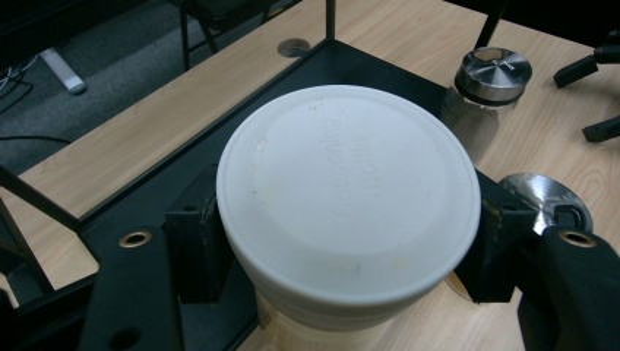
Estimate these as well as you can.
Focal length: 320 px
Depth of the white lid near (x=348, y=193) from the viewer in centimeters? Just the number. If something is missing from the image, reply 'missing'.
7.8
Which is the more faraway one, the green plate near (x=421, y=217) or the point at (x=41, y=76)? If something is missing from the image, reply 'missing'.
missing
